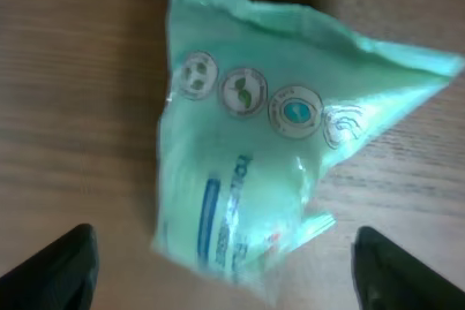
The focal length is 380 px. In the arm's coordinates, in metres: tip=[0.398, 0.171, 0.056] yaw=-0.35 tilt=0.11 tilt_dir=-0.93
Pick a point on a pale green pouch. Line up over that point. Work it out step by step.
Pale green pouch: pixel (292, 88)
Where the gripper would land: (220, 223)
Error right in the picture ≈ 0.020 m
Error up in the picture ≈ 0.033 m
Picture right, in the arm's axes = (cos(yaw), sin(yaw)) = (cos(-0.35), sin(-0.35)) = (0.939, -0.343)
Picture up, in the arm's axes = (-sin(yaw), cos(yaw)) = (0.343, 0.939)
Move = error right × picture right + error up × picture up = 0.020 × (0.939, -0.343) + 0.033 × (0.343, 0.939) = (0.030, 0.024) m
New position = tip + move = (0.398, 0.171) + (0.030, 0.024) = (0.428, 0.195) m
Distance to move = √(0.030² + 0.024²) = 0.038 m
Lined up before the move (within 0.02 m)? 0.038 ≥ 0.02, so no
